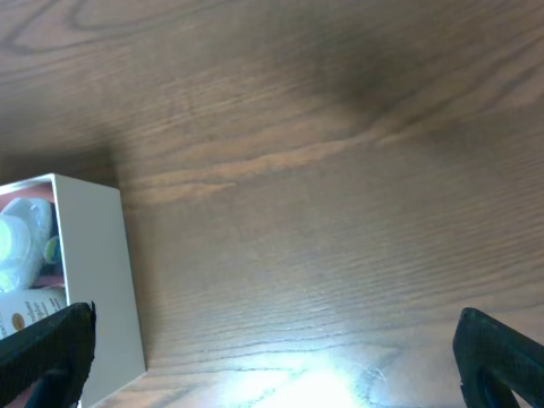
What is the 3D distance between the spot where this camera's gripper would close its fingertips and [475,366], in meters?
0.049

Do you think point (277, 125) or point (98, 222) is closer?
point (98, 222)

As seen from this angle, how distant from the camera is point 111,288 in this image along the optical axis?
32.4cm

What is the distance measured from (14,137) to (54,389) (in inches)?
17.34

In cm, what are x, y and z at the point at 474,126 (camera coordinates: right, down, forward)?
(17.8, -6.8, 32.0)

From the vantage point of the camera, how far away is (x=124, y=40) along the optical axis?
0.407 m

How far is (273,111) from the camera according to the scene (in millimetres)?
360

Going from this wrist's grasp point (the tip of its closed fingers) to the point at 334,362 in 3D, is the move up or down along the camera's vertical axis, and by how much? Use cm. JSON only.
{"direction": "down", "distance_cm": 10.5}

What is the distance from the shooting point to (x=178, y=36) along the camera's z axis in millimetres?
392

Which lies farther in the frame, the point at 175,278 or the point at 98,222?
the point at 175,278

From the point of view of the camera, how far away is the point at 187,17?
15.45 inches

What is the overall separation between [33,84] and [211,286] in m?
0.319

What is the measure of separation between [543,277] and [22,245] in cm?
40.7

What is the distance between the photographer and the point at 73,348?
0.279ft

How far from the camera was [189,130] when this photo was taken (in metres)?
0.377

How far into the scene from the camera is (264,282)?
1.130 ft

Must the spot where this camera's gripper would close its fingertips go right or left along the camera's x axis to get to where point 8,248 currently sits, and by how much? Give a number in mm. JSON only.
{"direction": "left", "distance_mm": 188}

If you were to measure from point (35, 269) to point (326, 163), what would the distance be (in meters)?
0.257

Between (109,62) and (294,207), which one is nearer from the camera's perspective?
(294,207)

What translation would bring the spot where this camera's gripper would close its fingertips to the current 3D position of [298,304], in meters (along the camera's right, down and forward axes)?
(0.024, 0.057, 0.241)

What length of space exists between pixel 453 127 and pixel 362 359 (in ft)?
0.720

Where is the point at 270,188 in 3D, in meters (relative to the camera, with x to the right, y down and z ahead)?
(-0.002, -0.015, 0.353)

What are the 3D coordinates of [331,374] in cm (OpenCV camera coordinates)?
(5.2, 15.0, 32.3)

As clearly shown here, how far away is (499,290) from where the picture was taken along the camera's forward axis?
0.990 feet

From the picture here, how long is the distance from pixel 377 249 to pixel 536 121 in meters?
0.173
